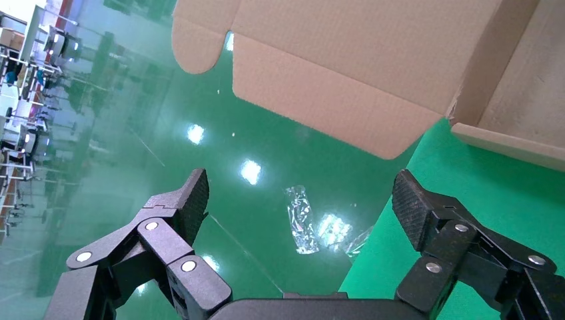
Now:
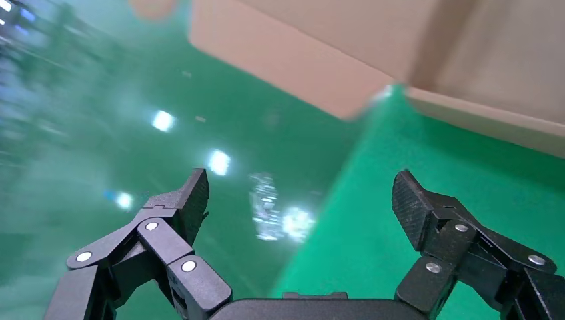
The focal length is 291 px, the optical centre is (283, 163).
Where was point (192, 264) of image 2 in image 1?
on the gripper
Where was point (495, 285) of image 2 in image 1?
on the gripper
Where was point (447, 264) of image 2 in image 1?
on the gripper
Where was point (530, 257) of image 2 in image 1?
on the gripper
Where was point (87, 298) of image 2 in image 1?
on the gripper
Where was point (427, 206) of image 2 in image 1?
on the gripper
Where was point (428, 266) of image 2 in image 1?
on the gripper
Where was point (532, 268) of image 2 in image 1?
on the gripper
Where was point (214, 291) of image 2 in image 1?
on the gripper
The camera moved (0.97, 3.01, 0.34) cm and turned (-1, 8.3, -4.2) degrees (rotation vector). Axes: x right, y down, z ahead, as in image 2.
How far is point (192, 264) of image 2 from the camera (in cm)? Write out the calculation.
Match in image 1: it moves with the camera, so can't triangulate
Estimated depth ~ 8.7 cm
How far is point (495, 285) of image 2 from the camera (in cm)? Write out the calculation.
Match in image 1: it moves with the camera, so can't triangulate
Estimated depth ~ 9.8 cm
